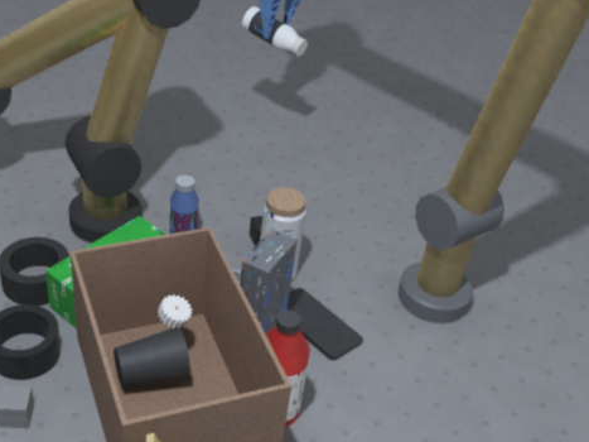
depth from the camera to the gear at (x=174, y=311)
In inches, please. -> The camera is 44.3 in from the gear at (x=174, y=311).
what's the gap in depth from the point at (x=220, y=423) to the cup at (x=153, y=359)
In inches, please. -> I'd say 5.8 in.
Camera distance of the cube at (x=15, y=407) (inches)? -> It's 40.9 in away.
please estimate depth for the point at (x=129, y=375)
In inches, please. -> The camera is 42.9 in from the point at (x=129, y=375).
